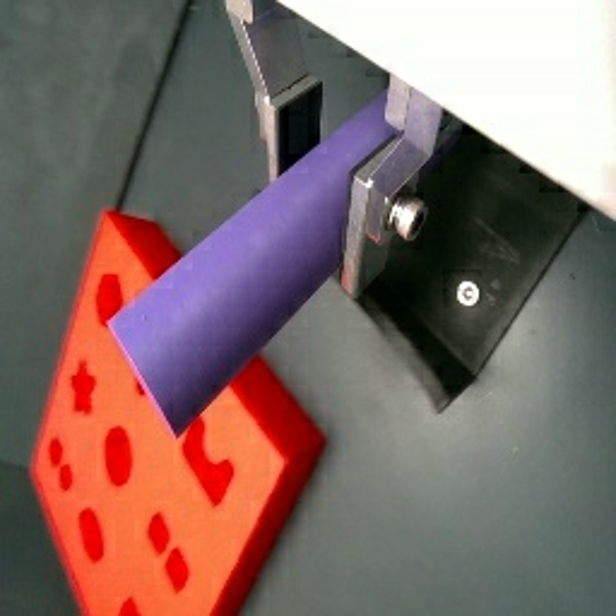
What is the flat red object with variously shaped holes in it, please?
A board with cutouts
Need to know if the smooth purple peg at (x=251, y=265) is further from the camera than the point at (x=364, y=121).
No.
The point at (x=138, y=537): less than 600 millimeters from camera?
Yes.
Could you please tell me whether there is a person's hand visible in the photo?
No, there isn't.
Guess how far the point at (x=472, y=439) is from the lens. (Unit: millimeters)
208
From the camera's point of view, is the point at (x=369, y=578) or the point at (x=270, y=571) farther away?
point at (x=270, y=571)
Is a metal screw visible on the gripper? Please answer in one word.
Yes
